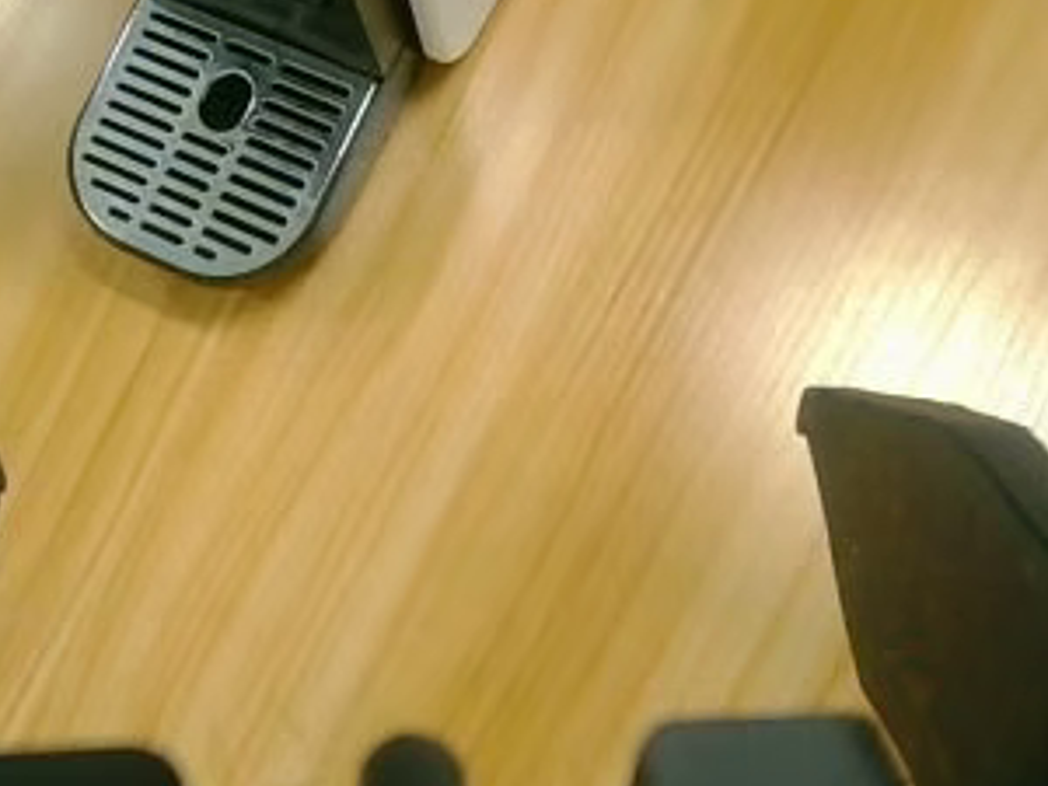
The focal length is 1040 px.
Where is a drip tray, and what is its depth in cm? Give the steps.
Pixel: (225, 141)
Endpoints: (87, 99), (340, 199)
Size in pixels = sqrt((340 - 87)^2 + (199 - 99)^2) = 272 px
Actual size ≈ 8.6 cm
Depth = focal length * actual size / size in pixels = 1040 * 8.6 / 272 = 32.9 cm
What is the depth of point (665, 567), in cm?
29.8
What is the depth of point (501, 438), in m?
0.311
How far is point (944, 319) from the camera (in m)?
0.292
